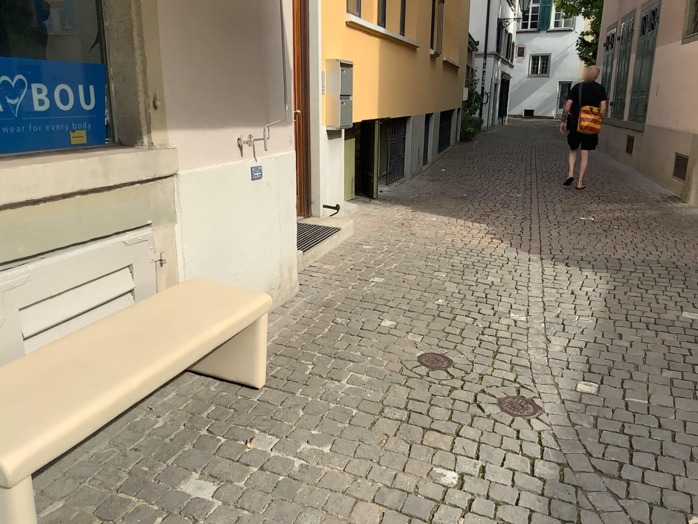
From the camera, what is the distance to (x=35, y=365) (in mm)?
1897

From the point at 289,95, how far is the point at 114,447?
2348 mm

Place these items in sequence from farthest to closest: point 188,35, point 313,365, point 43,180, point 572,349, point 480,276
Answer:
point 480,276, point 572,349, point 313,365, point 188,35, point 43,180

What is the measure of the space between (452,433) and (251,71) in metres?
2.18

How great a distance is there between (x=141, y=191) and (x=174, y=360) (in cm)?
88

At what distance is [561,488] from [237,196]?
2.14m

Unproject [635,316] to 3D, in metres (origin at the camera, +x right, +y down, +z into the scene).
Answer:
(1.95, 0.36, 3.88)

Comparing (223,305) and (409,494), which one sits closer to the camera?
(409,494)

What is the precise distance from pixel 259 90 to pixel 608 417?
8.22 ft

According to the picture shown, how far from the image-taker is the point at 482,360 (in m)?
3.23

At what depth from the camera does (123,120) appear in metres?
2.56

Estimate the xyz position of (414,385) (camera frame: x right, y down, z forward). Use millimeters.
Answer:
(358, 615, 2912)

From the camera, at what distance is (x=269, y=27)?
3.36 metres

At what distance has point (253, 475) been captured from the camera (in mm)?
2178

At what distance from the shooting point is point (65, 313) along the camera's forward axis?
2.23 m

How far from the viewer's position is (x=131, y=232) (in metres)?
2.53

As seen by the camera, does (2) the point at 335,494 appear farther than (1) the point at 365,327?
No

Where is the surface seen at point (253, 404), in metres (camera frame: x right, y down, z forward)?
(-0.41, 0.65, 2.65)

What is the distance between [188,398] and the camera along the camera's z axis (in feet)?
8.75

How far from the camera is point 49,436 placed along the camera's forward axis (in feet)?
5.14

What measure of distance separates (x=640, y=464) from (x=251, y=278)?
223 centimetres

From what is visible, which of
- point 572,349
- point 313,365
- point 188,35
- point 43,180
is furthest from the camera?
point 572,349

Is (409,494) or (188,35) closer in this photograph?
(409,494)
